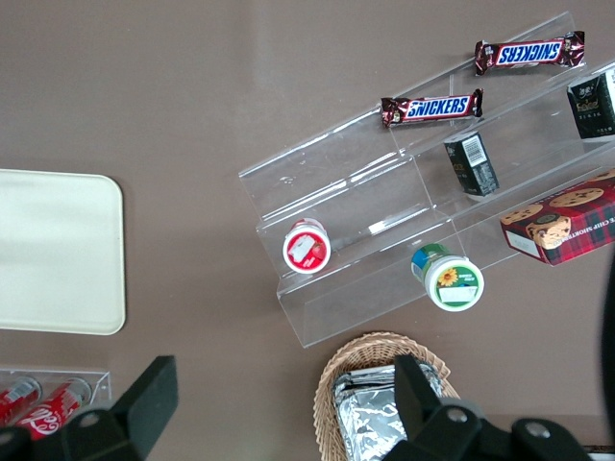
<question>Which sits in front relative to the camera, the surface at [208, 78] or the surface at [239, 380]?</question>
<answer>The surface at [208, 78].</answer>
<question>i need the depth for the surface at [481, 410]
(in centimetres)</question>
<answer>65.2 centimeters.</answer>
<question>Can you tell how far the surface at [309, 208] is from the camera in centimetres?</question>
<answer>56.1 centimeters.</answer>
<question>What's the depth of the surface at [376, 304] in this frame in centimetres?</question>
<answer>51.4 centimeters.</answer>
